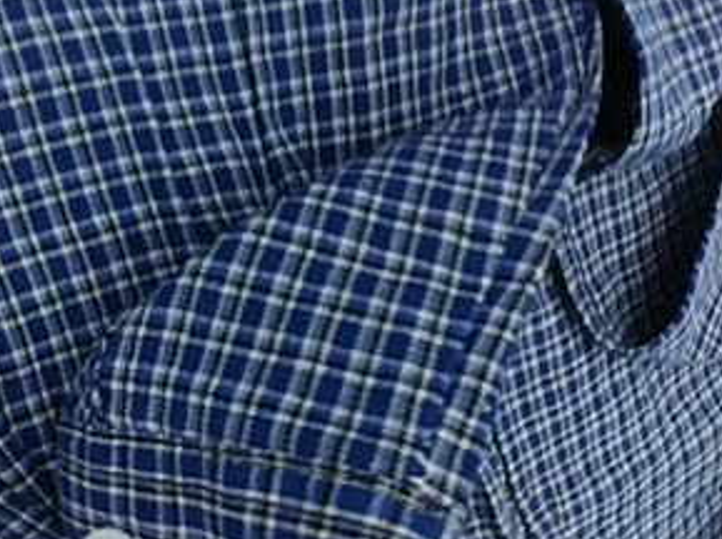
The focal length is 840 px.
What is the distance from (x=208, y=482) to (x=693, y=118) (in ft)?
0.469

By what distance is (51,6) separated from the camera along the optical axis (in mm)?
128

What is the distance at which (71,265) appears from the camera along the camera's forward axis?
134 mm

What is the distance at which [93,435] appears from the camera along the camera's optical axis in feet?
0.392

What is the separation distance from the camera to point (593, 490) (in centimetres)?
21.3

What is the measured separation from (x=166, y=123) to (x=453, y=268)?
0.057 m

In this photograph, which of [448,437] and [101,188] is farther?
[101,188]

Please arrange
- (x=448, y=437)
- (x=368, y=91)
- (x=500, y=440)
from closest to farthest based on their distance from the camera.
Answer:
(x=448, y=437)
(x=368, y=91)
(x=500, y=440)

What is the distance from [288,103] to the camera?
15.2cm

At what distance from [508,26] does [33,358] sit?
11.4 cm

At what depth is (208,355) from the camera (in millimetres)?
117

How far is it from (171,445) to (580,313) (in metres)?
0.115

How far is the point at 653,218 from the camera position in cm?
20.7

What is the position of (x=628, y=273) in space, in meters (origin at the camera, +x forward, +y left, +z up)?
(0.204, -0.067, -0.001)

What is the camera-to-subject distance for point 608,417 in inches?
8.34

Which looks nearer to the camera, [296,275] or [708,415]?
[296,275]

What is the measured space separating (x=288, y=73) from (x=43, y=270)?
56 millimetres

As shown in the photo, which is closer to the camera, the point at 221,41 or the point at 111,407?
the point at 111,407

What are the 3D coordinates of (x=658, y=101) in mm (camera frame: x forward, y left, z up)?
(177, -66, 37)

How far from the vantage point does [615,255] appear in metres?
0.201

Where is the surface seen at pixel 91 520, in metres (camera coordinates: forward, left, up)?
(0.117, 0.039, -0.037)

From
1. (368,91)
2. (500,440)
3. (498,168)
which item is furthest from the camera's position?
(500,440)
